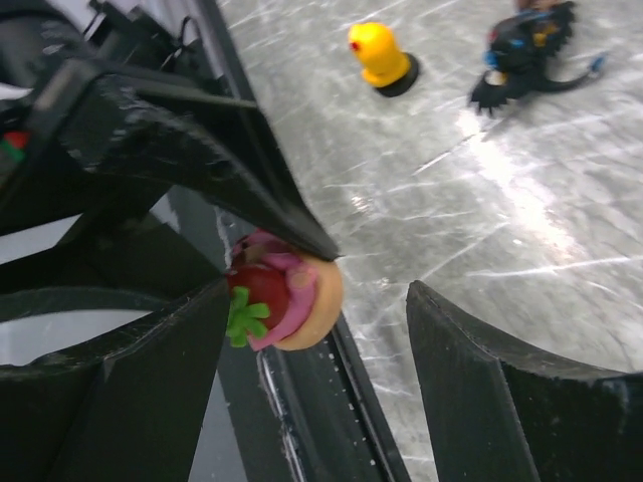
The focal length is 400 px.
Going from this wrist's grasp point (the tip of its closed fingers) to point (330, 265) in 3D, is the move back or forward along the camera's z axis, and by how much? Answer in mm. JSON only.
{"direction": "forward", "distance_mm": 36}

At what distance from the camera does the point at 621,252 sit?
253 mm

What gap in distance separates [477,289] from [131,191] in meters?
0.235

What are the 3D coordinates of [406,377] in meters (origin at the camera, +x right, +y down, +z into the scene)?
(0.058, 0.104, 0.297)

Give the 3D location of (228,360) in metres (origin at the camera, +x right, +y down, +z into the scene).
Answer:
(-0.095, 0.116, 0.373)

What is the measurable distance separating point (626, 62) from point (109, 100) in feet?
1.108

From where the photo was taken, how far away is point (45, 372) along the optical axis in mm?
62

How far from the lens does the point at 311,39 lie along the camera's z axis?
43.5 centimetres

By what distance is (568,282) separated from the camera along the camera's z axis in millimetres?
263

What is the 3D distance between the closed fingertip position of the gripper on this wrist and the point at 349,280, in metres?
0.193

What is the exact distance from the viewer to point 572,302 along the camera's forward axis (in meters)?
0.258

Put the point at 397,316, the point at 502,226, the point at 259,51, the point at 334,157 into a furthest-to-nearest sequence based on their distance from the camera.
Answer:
the point at 259,51 > the point at 334,157 > the point at 397,316 > the point at 502,226

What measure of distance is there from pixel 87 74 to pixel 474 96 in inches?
10.51

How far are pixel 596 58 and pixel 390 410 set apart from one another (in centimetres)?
29.7

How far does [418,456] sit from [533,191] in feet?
0.684

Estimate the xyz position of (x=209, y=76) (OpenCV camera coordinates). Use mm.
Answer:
(-152, -206, 500)

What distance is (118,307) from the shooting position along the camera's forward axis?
0.531 ft

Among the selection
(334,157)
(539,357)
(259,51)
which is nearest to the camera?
(539,357)

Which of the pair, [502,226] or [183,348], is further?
[502,226]

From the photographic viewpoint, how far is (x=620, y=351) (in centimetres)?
24.0

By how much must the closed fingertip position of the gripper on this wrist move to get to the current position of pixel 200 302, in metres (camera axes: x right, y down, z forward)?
(-0.033, 0.001, -0.031)

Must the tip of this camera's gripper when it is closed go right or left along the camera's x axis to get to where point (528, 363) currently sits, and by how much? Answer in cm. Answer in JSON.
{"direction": "right", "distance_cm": 4.1}

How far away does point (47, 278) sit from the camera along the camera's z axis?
0.133 meters

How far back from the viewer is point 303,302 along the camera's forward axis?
6.83 inches

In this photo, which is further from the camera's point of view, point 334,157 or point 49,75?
point 334,157

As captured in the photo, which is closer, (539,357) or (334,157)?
(539,357)

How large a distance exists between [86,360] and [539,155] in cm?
30.9
